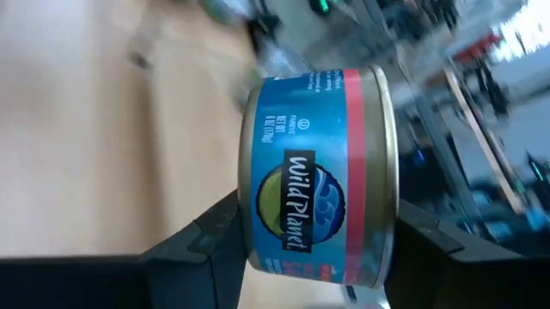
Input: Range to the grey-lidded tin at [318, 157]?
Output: 7.6 centimeters.
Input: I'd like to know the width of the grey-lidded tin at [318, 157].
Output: 4.4 centimeters.
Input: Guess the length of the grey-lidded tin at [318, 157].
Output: 6.7 centimeters.
